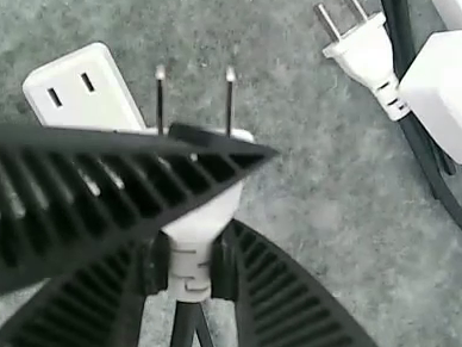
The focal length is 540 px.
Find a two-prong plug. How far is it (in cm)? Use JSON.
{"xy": [362, 51], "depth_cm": 20.0}
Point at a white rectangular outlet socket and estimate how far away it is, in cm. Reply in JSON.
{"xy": [79, 91], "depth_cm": 18.0}
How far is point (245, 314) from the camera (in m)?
0.10
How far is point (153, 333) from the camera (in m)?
0.22
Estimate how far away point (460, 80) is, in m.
0.19
